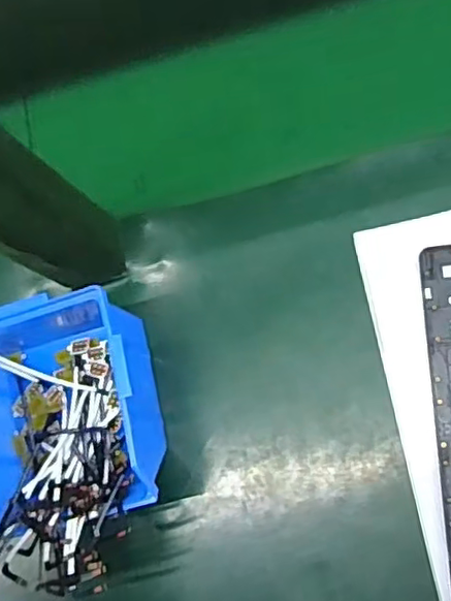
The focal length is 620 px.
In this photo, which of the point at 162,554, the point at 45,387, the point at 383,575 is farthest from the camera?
the point at 45,387

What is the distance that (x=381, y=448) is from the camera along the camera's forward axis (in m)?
0.380

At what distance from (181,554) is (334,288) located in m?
0.202

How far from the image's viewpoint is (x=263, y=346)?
0.417 m

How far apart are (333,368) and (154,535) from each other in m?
0.163

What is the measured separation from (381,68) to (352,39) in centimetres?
3.1

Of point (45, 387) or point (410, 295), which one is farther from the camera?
point (45, 387)

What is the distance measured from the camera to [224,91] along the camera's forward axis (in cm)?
47.8

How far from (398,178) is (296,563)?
0.261m

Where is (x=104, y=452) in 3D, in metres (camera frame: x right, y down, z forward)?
(-0.077, 0.101, 0.416)

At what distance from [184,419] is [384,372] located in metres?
0.139

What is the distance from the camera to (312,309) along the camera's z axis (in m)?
0.413

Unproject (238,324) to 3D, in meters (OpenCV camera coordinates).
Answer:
(0.010, 0.017, 0.426)

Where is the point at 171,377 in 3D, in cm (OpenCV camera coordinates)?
(-3.6, 5.4, 43.6)

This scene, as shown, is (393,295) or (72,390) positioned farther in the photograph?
(72,390)

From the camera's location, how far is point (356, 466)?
1.255 ft

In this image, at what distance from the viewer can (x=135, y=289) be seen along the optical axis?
1.489 ft

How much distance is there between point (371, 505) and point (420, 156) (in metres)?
0.234

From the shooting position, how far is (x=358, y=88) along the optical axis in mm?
460

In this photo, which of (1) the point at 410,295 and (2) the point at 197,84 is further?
(2) the point at 197,84

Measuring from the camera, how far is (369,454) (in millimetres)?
382

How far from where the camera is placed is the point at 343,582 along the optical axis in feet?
1.202

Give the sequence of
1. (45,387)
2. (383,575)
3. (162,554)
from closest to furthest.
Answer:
(383,575) < (162,554) < (45,387)
